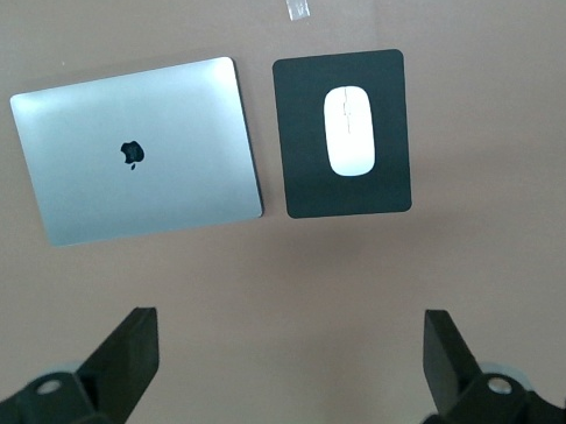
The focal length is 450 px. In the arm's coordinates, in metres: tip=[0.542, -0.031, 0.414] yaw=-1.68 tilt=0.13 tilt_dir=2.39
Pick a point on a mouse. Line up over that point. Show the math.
Mouse: pixel (348, 126)
Where the gripper would land: (338, 135)
Offset right in the picture ≈ 0.013 m
Offset up in the picture ≈ 0.010 m
Picture right, in the arm's axes = (cos(yaw), sin(yaw)) = (cos(-1.68), sin(-1.68)) = (-0.109, -0.994)
Picture up, in the arm's axes = (-sin(yaw), cos(yaw)) = (0.994, -0.109)
Move = offset right * picture right + offset up * picture up = 0.013 * (-0.109, -0.994) + 0.010 * (0.994, -0.109) = (0.009, -0.014) m
New position = tip + move = (0.542, -0.031) + (0.009, -0.014) = (0.551, -0.045) m
Length of the move = sqrt(0.009^2 + (-0.014)^2) = 0.017 m
Lined up before the move (within 0.02 m)? 0.017 < 0.02, so yes
